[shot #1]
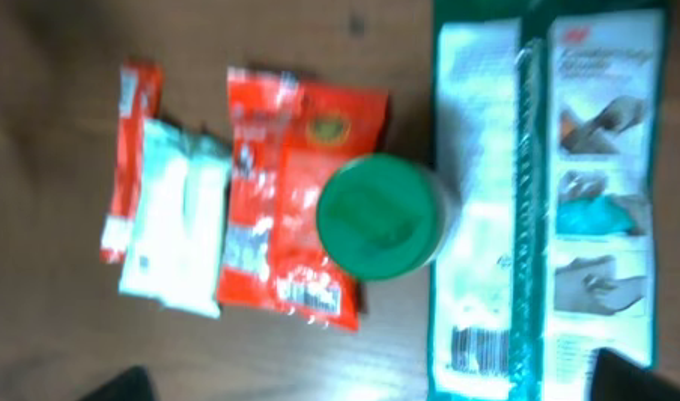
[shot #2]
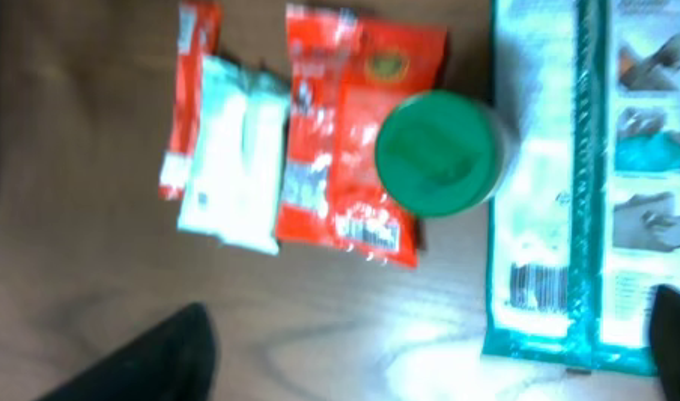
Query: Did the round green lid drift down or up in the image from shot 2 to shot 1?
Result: down
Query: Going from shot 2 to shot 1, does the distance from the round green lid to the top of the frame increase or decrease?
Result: increase
